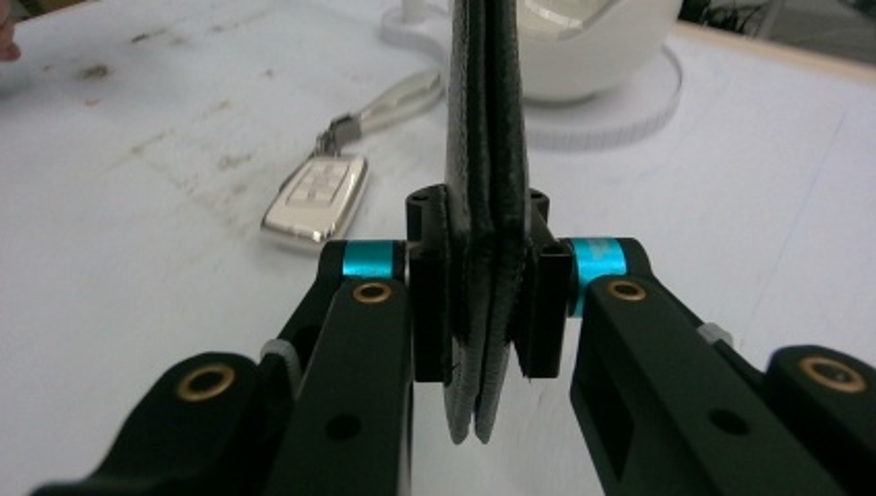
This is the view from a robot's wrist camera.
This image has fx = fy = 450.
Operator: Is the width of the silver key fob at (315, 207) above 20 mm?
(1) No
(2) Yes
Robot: (2) Yes
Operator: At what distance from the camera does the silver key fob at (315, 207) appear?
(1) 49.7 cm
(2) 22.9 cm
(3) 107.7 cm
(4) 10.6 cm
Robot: (2) 22.9 cm
